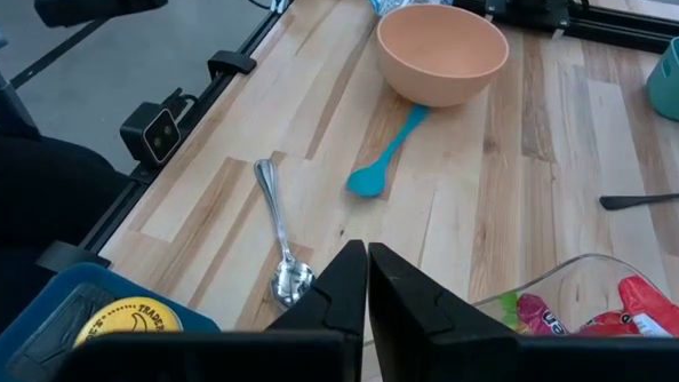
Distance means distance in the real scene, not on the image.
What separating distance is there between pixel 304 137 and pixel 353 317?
370mm

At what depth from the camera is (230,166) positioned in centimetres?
38.9

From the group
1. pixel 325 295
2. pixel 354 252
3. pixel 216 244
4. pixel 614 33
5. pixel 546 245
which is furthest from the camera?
pixel 614 33

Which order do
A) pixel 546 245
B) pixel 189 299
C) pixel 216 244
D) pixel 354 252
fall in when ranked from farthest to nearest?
pixel 546 245, pixel 216 244, pixel 189 299, pixel 354 252

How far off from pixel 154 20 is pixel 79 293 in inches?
90.69

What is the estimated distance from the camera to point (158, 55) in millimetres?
1884

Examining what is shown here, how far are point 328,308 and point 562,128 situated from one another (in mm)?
489

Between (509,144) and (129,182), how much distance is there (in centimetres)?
41.8

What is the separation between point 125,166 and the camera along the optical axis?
144.5 cm

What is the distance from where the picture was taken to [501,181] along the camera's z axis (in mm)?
401

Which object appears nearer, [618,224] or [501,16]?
[618,224]

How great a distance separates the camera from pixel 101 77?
69.35 inches

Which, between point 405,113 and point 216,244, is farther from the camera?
point 405,113

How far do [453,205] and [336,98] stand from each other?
0.641 ft

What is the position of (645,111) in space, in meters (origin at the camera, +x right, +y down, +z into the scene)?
(0.399, -0.103, 0.487)

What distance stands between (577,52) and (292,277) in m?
0.55

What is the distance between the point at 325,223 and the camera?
355 mm

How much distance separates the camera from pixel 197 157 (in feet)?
1.29

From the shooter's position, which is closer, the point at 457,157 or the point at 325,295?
the point at 325,295

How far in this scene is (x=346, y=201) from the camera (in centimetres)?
37.2

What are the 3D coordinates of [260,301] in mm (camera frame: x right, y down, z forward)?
(-66, 92, 306)

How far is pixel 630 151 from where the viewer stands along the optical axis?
17.35 inches

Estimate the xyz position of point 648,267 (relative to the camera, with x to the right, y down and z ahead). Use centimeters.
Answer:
(29.0, 7.1, 34.9)
